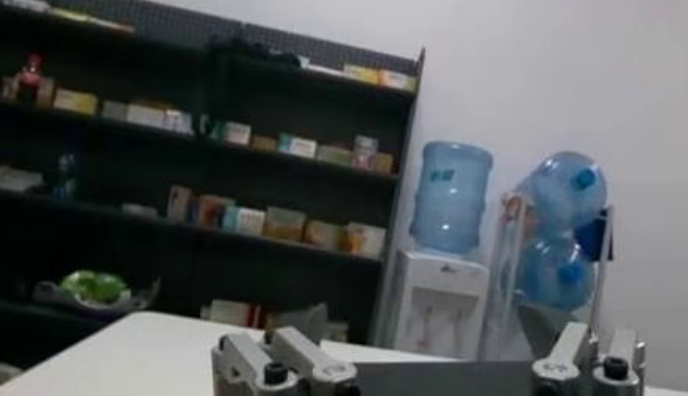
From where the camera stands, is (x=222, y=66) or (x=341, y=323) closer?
(x=222, y=66)

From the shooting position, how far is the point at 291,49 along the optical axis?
214.9 centimetres

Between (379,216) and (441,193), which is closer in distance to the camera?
(441,193)

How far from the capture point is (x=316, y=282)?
83.13 inches

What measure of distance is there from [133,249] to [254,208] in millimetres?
482

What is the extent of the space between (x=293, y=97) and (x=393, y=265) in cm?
79.3

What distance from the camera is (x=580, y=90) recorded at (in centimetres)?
216.7

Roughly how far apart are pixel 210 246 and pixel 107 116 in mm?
619

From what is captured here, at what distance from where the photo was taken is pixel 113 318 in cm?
186.7

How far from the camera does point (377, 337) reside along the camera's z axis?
2032 mm

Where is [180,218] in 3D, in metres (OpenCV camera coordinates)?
(-0.626, 0.078, 2.080)

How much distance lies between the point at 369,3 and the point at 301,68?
21.21 inches

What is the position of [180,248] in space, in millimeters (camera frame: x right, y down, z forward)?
(-636, 196, 2114)

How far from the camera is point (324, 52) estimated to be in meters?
2.149

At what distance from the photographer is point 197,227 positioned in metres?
1.882

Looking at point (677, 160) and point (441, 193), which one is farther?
point (677, 160)

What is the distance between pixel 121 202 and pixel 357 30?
3.876ft

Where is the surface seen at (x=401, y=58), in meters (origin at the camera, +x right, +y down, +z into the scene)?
(0.244, -0.586, 2.146)

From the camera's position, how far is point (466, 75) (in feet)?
7.108

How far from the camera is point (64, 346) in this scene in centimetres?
203.8

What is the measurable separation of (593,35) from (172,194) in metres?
1.916
